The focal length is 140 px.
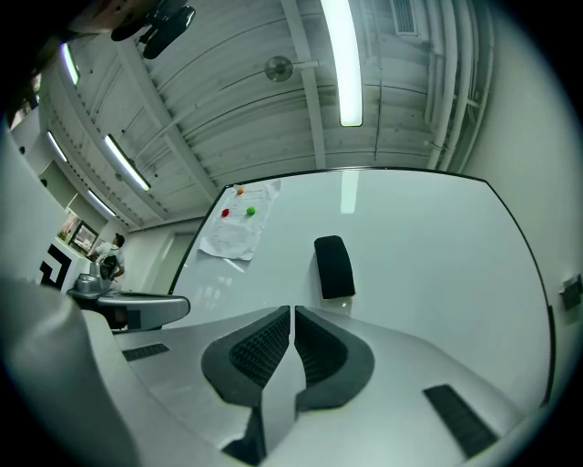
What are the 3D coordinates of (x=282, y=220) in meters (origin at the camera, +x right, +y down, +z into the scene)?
(-0.023, -0.040, 0.348)

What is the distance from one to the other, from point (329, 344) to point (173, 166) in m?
2.78

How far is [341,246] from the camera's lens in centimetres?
22.8

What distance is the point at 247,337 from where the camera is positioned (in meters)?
0.06

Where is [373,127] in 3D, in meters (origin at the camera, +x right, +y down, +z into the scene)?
(0.890, -1.196, 1.145)

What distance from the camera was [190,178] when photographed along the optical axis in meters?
1.88

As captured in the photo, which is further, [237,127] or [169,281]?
[169,281]

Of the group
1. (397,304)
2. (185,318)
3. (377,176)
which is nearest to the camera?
(397,304)

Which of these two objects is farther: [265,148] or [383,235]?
[265,148]

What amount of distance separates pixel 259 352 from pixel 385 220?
33.3 centimetres

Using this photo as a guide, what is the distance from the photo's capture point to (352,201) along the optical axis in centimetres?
33.3

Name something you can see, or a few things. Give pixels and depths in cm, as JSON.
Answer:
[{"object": "paper", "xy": [240, 224], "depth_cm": 37.8}, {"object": "eraser", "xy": [334, 267], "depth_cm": 21.1}]

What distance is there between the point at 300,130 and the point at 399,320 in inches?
68.29

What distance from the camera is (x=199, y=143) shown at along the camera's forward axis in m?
1.43

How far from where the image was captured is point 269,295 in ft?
0.80

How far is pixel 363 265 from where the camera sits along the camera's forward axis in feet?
0.77

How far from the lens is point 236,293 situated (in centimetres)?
25.9

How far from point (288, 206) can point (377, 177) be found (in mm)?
296
